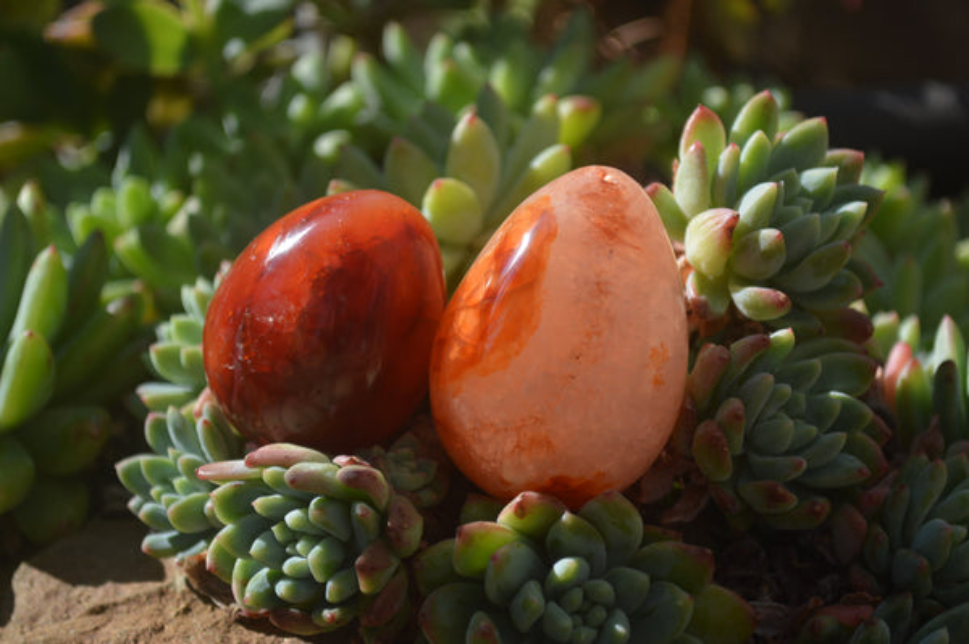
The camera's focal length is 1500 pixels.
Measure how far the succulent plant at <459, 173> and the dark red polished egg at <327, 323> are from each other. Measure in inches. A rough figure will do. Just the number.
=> 3
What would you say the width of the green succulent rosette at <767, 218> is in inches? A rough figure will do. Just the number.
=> 2
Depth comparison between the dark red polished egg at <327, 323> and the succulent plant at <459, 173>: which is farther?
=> succulent plant
